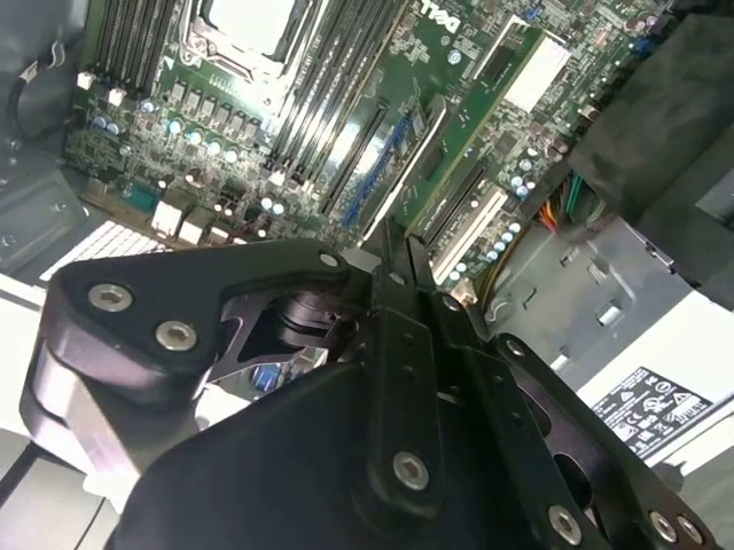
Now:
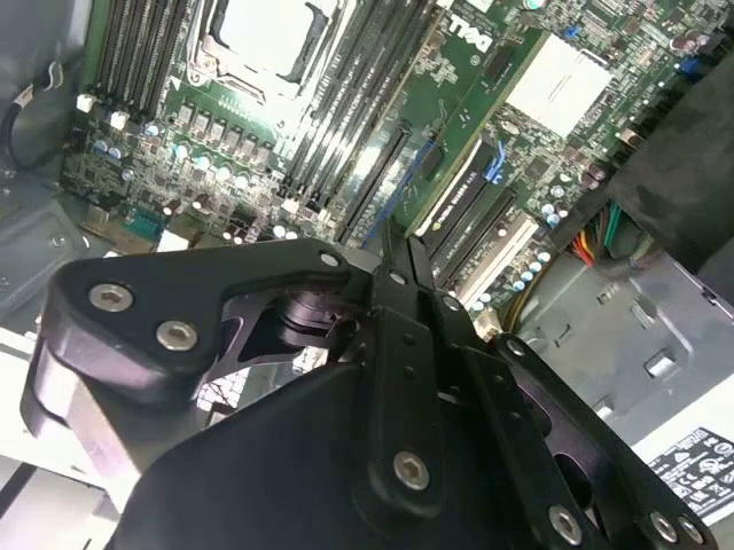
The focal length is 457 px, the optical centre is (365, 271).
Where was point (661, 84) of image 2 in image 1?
[617, 63]
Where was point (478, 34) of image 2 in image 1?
[447, 16]
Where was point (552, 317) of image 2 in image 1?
[521, 283]
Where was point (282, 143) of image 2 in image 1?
[268, 120]
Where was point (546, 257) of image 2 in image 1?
[516, 228]
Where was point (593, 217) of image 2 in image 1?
[557, 187]
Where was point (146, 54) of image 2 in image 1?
[141, 35]
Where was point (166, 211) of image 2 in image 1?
[161, 184]
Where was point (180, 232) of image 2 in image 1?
[174, 203]
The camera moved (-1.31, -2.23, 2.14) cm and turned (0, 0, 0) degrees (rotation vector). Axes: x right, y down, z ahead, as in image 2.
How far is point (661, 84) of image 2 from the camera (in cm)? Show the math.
Same point in image 1: (617, 63)
Lens distortion: small
Corrected for the turn = (617, 63) rotated by (0, 0, 0) degrees = (617, 63)
Disparity in x = 617 - 661 = -44 px
Pixels from centre = 617 - 365 = 252 px
Depth = (focal length × move right - pixels from centre × move ahead) / disparity = (457 × (-1.31) - 252 × 2.14) / (-44) = (-598.67 - 539.28) / (-44) = -1137.95 / (-44) = 25.9 cm
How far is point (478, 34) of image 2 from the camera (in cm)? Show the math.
Same point in image 1: (447, 16)
Lens distortion: small
Corrected for the turn = (447, 16) rotated by (0, 0, 0) degrees = (447, 16)
Disparity in x = 447 - 478 = -31 px
Pixels from centre = 447 - 365 = 82 px
Depth = (focal length × move right - pixels from centre × move ahead) / disparity = (457 × (-1.31) - 82 × 2.14) / (-31) = (-598.67 - 175.48) / (-31) = -774.15 / (-31) = 25.0 cm
